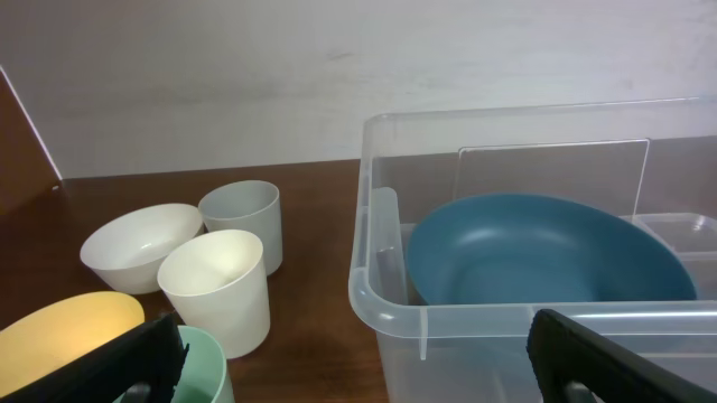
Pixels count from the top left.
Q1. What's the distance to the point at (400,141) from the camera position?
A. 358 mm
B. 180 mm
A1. A

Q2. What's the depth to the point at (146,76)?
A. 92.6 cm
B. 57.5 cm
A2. B

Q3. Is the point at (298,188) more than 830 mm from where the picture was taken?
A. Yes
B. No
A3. B

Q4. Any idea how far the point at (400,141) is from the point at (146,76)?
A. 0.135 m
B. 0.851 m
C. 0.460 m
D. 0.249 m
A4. C

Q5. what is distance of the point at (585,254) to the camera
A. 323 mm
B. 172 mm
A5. A

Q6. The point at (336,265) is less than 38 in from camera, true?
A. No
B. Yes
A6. B

